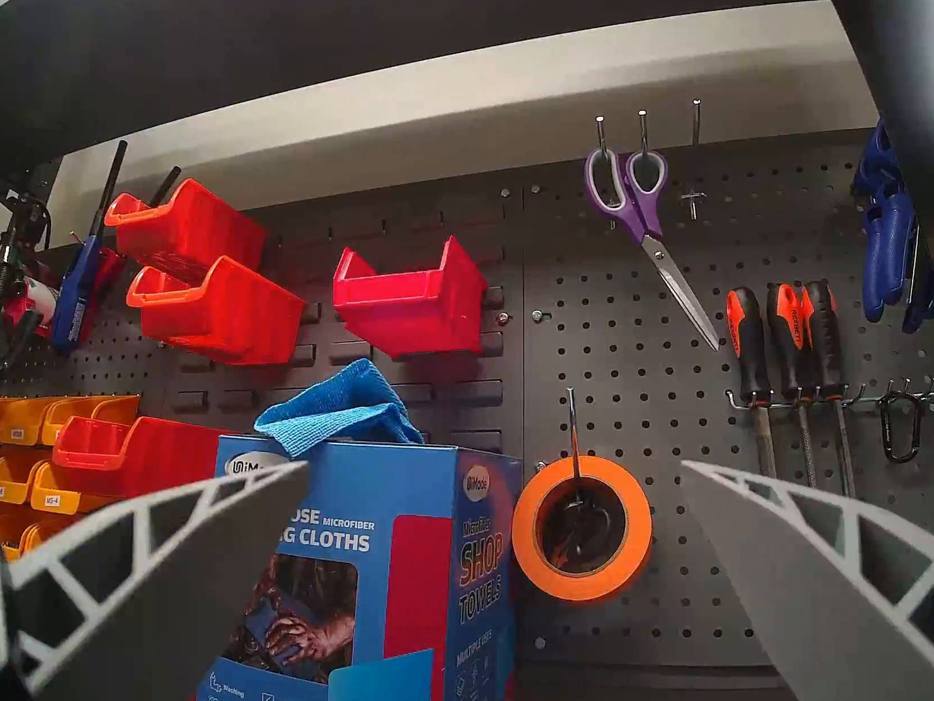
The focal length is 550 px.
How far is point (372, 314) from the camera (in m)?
0.47
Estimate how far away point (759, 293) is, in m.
0.51
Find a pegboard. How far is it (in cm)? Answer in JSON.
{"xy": [613, 336], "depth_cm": 53.5}
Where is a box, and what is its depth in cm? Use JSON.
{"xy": [351, 699], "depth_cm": 30.2}
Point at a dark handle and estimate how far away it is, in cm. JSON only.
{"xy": [743, 313], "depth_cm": 47.7}
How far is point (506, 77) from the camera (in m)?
0.83
